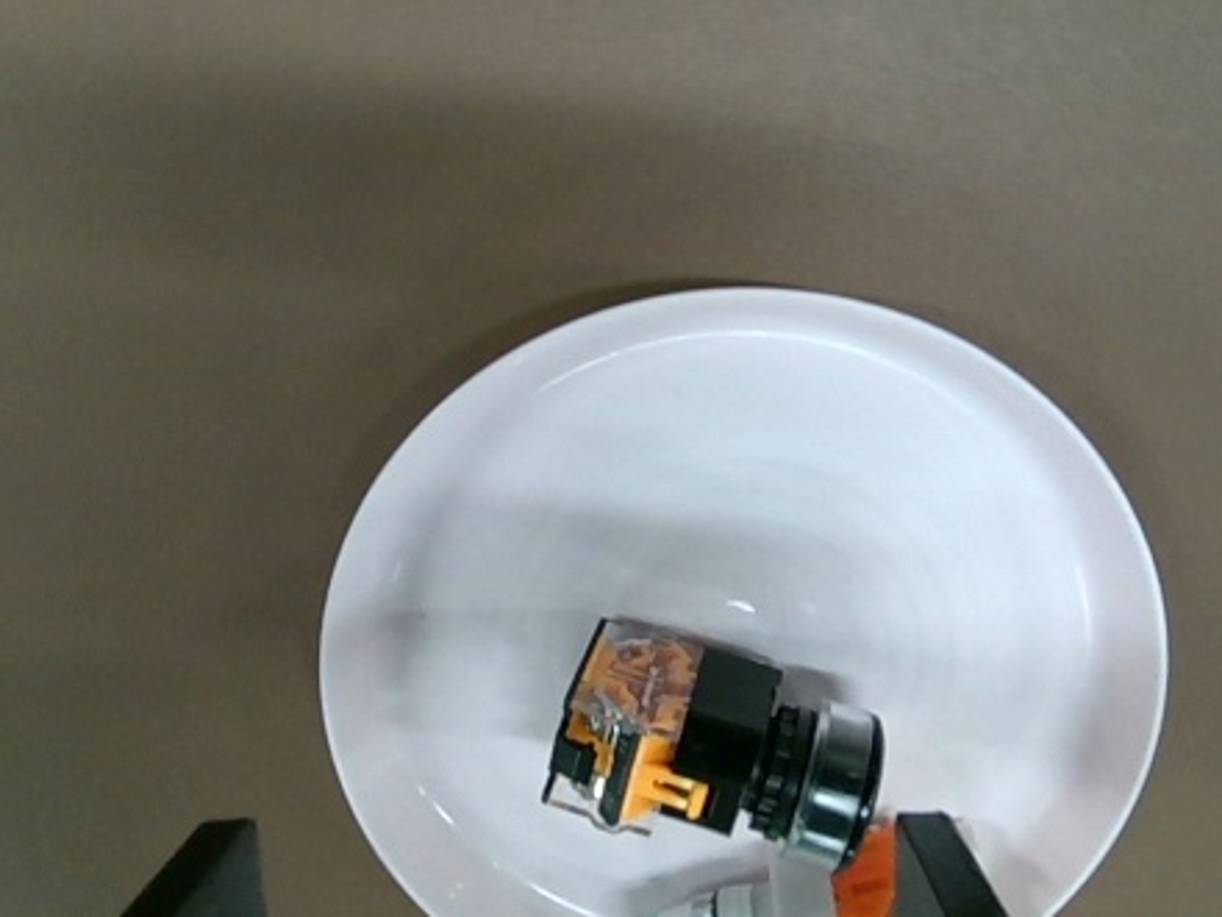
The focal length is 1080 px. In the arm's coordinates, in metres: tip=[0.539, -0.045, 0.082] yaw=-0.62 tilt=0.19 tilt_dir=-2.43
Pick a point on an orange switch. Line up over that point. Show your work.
Orange switch: pixel (712, 740)
Going straight down, the gripper lands at: (613, 593)
Offset right in the picture ≈ 0.022 m
Offset up in the picture ≈ -0.017 m
Picture right, in the arm's axes = (cos(yaw), sin(yaw)) = (cos(-0.62), sin(-0.62)) = (0.814, -0.581)
Picture up, in the arm's axes = (-sin(yaw), cos(yaw)) = (0.581, 0.814)
Move = offset right × picture right + offset up × picture up = 0.022 × (0.814, -0.581) + (-0.017) × (0.581, 0.814) = (0.008, -0.027) m
Target = tip + move = (0.539, -0.045) + (0.008, -0.027) = (0.547, -0.072) m
Distance to move = √(0.008² + (-0.027)²) = 0.028 m
Lined up before moving (within 0.02 m)? 0.028 ≥ 0.02, so no
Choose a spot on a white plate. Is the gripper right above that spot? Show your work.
White plate: pixel (976, 523)
Going straight down, the gripper lands at: (613, 593)
Offset right in the picture ≈ 0.080 m
Offset up in the picture ≈ 0.018 m
Picture right, in the arm's axes = (cos(yaw), sin(yaw)) = (cos(-0.62), sin(-0.62)) = (0.814, -0.581)
Picture up, in the arm's axes = (-sin(yaw), cos(yaw)) = (0.581, 0.814)
Move = offset right × picture right + offset up × picture up = 0.080 × (0.814, -0.581) + 0.018 × (0.581, 0.814) = (0.076, -0.032) m
Target = tip + move = (0.539, -0.045) + (0.076, -0.032) = (0.615, -0.077) m
Distance to move = √(0.076² + (-0.032)²) = 0.082 m
Lined up (within 0.02 m)? 0.082 ≥ 0.02, so no
